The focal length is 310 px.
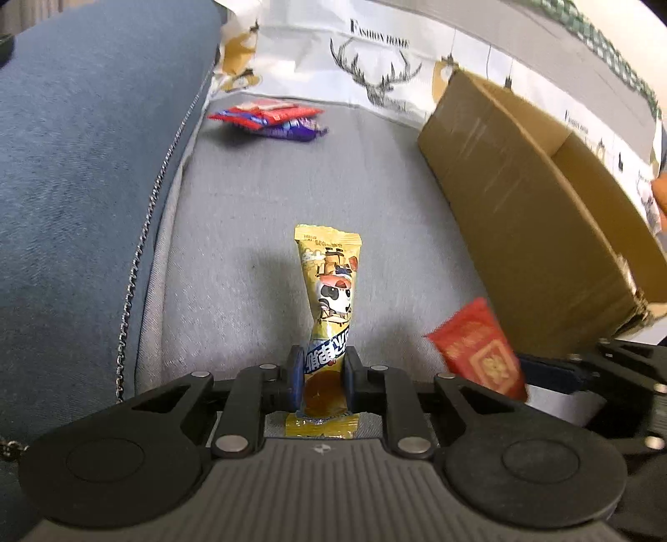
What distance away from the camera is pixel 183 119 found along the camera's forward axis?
0.801ft

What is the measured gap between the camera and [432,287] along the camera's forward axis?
0.824ft

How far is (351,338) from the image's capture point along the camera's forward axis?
0.679 feet

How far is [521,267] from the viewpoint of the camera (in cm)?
22.8

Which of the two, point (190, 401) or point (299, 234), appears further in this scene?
point (299, 234)

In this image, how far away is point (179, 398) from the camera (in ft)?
0.269

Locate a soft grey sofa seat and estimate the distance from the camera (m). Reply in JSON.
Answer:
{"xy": [292, 188], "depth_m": 0.274}

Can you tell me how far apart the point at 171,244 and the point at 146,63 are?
134mm

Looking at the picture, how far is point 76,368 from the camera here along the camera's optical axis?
0.280 ft

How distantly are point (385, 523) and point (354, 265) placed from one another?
13.1cm

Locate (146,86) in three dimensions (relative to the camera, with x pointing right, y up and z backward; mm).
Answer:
(-111, 119, -142)

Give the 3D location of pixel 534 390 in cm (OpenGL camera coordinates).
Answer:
(18.7, -10.0, -21.9)

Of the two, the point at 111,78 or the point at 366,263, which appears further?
the point at 366,263

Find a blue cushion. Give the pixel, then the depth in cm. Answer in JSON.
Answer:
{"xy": [92, 167], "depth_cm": 9.8}

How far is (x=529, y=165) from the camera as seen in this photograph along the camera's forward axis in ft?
0.691

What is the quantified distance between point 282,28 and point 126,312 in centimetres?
50.2

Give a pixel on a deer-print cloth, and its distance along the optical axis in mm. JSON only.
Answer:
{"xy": [375, 75], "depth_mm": 471}

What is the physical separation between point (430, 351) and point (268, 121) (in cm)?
24.3

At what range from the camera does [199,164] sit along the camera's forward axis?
267 millimetres

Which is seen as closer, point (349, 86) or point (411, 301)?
point (411, 301)
